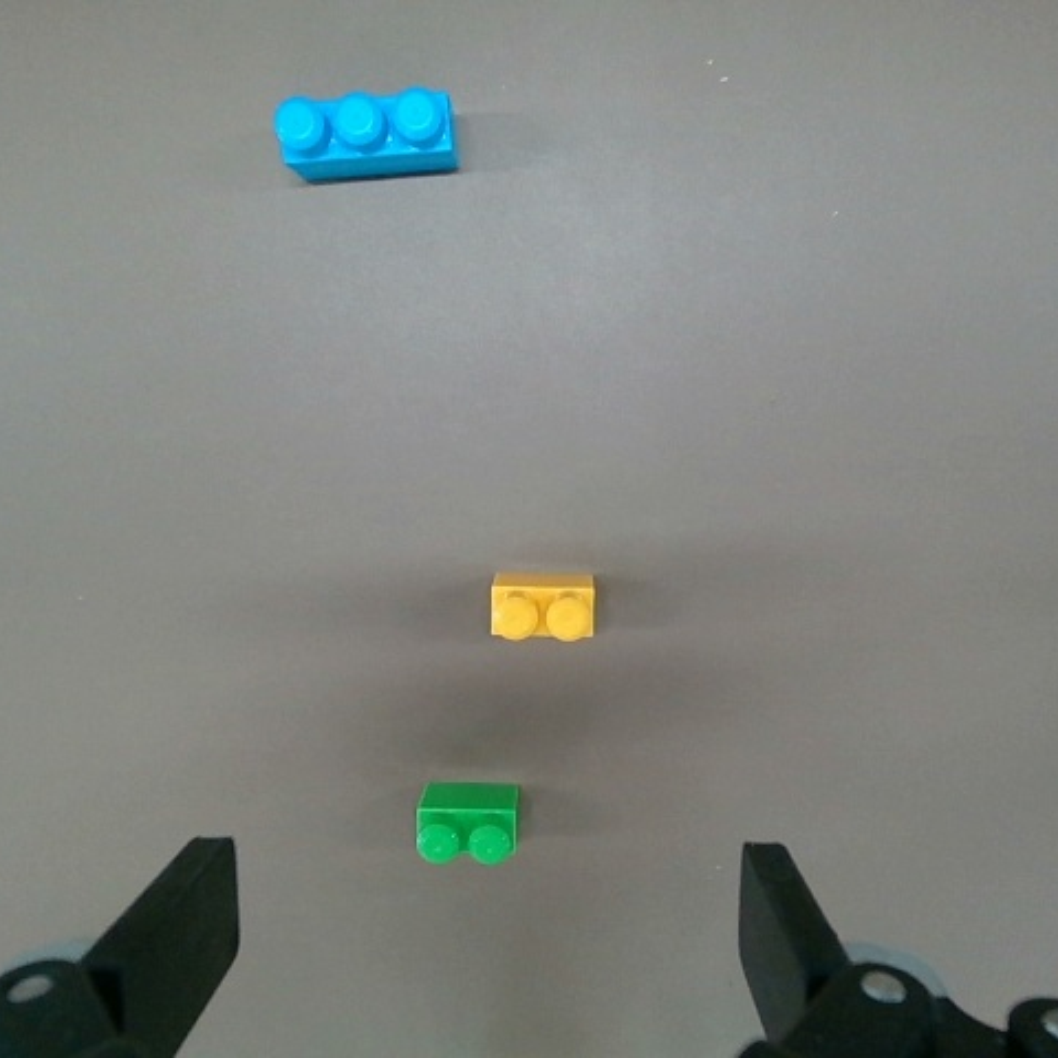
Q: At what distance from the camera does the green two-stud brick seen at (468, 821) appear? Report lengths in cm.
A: about 53.4 cm
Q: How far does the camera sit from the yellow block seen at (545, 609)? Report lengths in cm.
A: about 50.9 cm
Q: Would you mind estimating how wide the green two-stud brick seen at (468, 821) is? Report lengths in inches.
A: about 2.5 in
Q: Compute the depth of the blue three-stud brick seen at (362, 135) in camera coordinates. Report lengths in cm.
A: about 45.6 cm
